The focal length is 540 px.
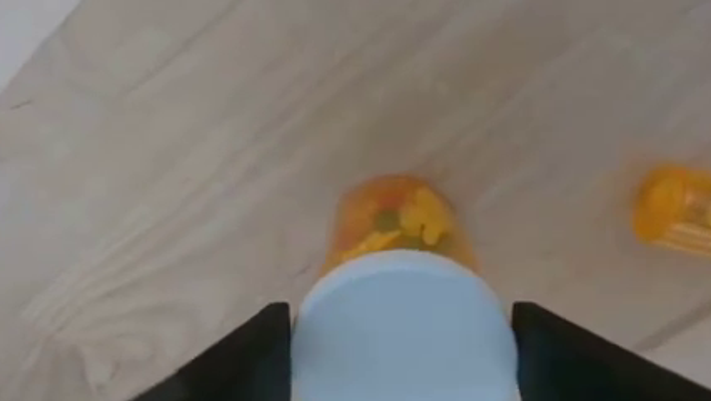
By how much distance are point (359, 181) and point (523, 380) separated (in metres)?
0.08

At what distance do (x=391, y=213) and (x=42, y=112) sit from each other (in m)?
0.10

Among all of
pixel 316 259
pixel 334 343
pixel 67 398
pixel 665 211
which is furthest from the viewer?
pixel 67 398

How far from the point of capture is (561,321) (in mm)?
94

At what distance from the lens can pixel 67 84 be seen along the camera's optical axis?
0.503ft

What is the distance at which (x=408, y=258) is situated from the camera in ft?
0.32

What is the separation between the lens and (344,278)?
0.10 metres

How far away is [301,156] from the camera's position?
158mm

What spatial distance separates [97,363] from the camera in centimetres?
18.5

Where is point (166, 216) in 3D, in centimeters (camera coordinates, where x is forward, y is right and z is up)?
(16.6, -5.8, -0.5)

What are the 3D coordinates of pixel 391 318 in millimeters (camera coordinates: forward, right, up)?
(97, 7, -21)

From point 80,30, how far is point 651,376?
0.15 metres

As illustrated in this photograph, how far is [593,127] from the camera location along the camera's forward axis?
0.500 feet

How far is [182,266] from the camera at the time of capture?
6.74 inches

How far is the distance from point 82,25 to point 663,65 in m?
0.16

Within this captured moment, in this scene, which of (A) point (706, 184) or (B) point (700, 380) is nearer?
(A) point (706, 184)

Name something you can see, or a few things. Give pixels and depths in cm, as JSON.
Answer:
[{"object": "upright medicine bottle", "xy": [401, 346], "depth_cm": 9.8}]

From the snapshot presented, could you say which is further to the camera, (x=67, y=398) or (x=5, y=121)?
(x=67, y=398)
